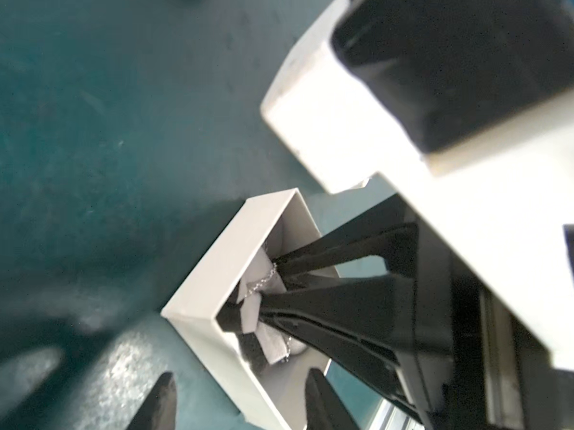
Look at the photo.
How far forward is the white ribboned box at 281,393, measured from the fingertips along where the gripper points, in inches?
1.4 inches from the fingertips.
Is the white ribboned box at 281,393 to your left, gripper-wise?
no
